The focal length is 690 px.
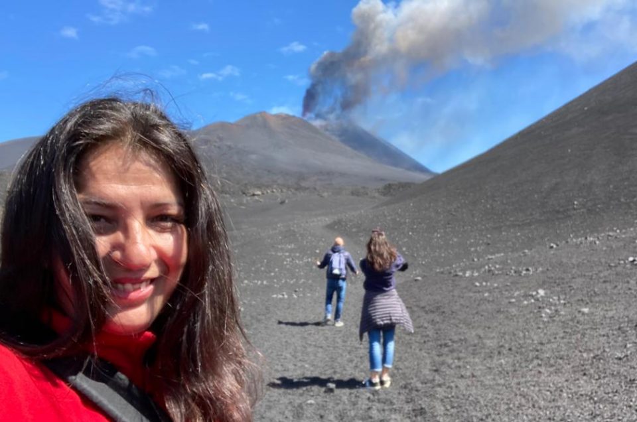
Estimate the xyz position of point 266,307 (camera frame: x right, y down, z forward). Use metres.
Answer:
(-1.29, 2.39, 17.08)

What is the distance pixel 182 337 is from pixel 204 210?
0.35m

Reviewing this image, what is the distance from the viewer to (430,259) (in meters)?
25.8

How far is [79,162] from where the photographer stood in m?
1.59

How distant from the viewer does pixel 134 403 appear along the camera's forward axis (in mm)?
1566

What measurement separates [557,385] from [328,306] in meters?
6.83

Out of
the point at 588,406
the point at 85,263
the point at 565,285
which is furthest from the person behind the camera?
the point at 565,285

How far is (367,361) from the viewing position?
32.3 ft

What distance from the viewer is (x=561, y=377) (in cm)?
736

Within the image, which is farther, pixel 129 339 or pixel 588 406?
pixel 588 406

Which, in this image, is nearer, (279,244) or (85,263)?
(85,263)

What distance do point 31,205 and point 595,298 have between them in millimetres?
11133

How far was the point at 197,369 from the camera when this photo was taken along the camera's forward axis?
1.92 metres

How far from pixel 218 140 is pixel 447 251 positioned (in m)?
24.2

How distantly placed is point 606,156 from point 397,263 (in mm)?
28391

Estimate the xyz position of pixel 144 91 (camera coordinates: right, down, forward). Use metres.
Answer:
(-0.51, -0.35, 2.02)

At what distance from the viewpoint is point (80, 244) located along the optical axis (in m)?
1.50

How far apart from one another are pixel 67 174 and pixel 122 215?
158 millimetres

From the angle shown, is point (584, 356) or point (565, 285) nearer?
point (584, 356)

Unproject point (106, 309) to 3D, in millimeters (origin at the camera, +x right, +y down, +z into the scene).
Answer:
(-479, 222, 1557)

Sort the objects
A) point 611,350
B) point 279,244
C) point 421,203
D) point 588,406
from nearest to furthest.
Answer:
point 588,406 → point 611,350 → point 279,244 → point 421,203

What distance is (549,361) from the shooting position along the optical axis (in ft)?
26.5

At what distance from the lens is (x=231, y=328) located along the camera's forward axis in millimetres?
2100
